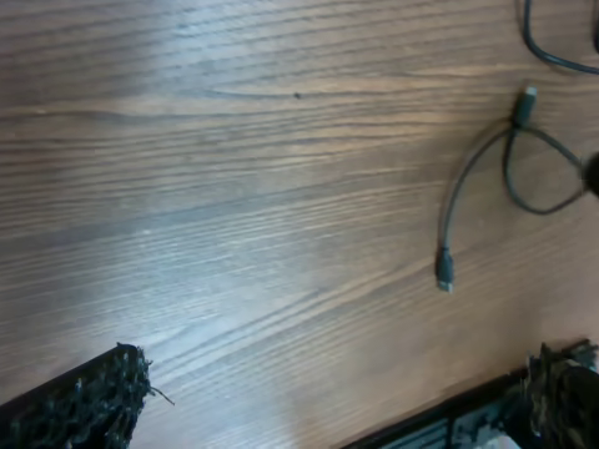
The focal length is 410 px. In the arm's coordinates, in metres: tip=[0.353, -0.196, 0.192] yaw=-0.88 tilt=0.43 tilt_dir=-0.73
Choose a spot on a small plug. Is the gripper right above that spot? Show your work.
Small plug: at (443, 256)
Going straight down, the gripper lands at: (214, 167)
Error right in the picture: about 0.193 m
Error up in the picture: about -0.101 m
Picture right, in the arm's axes = (cos(yaw), sin(yaw)) = (cos(-0.88), sin(-0.88)) = (0.637, -0.771)
Picture up, in the arm's axes = (-sin(yaw), cos(yaw)) = (0.771, 0.637)
Move = error right * picture right + error up * picture up = 0.193 * (0.637, -0.771) + (-0.101) * (0.771, 0.637) = (0.045, -0.213) m
Goal = tip + move = (0.353, -0.196) + (0.045, -0.213) = (0.398, -0.409) m
Length of the move = sqrt(0.045^2 + (-0.213)^2) = 0.218 m
Lined up (within 0.02 m)? 0.218 >= 0.02, so no
